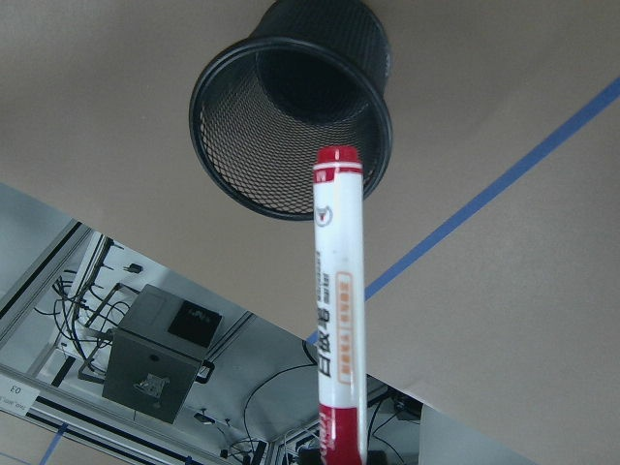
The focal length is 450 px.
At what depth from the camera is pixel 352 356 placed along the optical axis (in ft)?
0.39

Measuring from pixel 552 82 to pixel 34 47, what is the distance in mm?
328

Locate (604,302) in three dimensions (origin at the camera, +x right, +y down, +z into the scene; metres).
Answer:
(0.237, 0.055, 0.361)

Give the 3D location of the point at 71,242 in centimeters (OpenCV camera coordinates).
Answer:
(-54.3, 1.9, 102.3)

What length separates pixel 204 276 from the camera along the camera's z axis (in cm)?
41.9

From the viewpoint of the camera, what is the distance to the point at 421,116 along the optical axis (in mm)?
286

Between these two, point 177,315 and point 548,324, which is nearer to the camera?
point 548,324

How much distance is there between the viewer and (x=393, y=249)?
1.186 feet

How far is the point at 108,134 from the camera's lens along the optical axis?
333mm

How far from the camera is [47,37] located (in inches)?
11.49

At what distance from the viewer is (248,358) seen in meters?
1.84

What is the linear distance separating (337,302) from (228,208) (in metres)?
0.26

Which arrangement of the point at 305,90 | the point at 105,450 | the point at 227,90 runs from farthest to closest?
the point at 105,450, the point at 305,90, the point at 227,90

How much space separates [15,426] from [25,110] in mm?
766

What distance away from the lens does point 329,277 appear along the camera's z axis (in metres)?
0.12

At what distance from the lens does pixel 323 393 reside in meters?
0.12

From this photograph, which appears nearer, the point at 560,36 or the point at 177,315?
the point at 560,36

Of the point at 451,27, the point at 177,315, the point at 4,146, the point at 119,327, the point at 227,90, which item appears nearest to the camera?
the point at 227,90

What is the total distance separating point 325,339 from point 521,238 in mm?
263

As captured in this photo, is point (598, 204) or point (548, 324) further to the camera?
point (548, 324)

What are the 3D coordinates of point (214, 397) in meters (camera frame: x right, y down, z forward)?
(-0.448, 0.767, 2.113)

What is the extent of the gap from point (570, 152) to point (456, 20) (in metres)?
0.11
